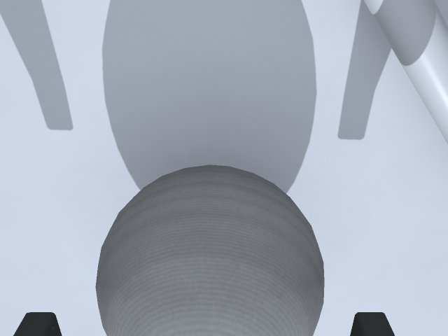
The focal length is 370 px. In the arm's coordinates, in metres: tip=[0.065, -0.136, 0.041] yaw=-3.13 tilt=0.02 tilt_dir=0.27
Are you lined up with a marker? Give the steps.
Marker: at (418, 49)
Where the gripper would land: (212, 241)
Gap right in the image ≈ 0.057 m
Gap up in the image ≈ 0.075 m
Image right, in the arm's axes = (cos(yaw), sin(yaw)) = (cos(-3.13), sin(-3.13)) = (-1.000, -0.012)
Image up, in the arm's axes = (-sin(yaw), cos(yaw)) = (0.012, -1.000)
Move = gap right × image right + gap up × image up = 0.057 × (-1.000, -0.012) + 0.075 × (0.012, -1.000) = (-0.056, -0.076) m
Goal = tip + move = (0.065, -0.136) + (-0.056, -0.076) = (0.009, -0.212) m
Distance to move = √((-0.056)² + (-0.076)²) = 0.094 m
Lined up (within 0.02 m)? 0.094 ≥ 0.02, so no
